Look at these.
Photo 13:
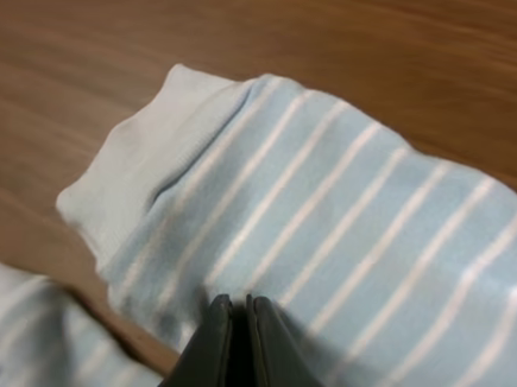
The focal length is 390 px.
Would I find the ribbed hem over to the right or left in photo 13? left
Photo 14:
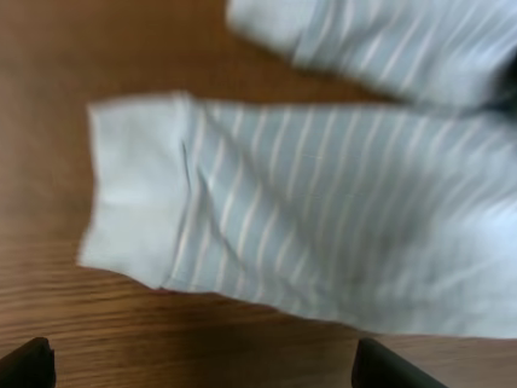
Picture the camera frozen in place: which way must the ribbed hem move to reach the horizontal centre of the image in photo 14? right
